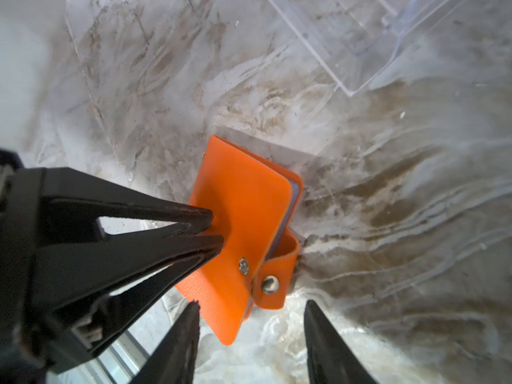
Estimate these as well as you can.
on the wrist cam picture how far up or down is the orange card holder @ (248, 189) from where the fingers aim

3.2 centimetres up

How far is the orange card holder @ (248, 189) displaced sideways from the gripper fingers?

0.1 centimetres left

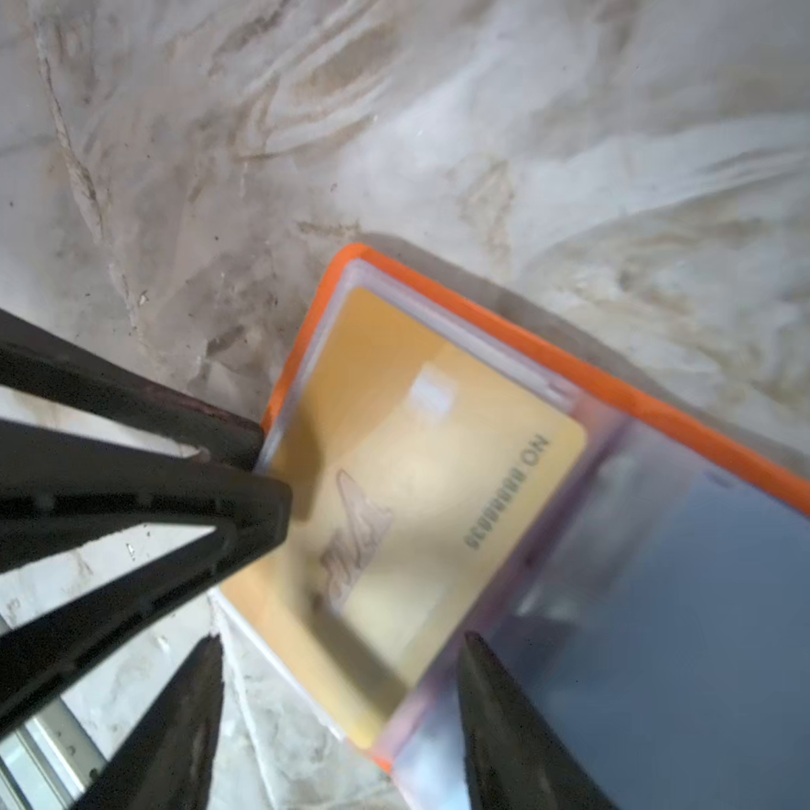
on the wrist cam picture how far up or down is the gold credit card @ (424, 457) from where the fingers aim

3.6 centimetres up

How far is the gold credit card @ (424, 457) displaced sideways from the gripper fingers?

1.8 centimetres right

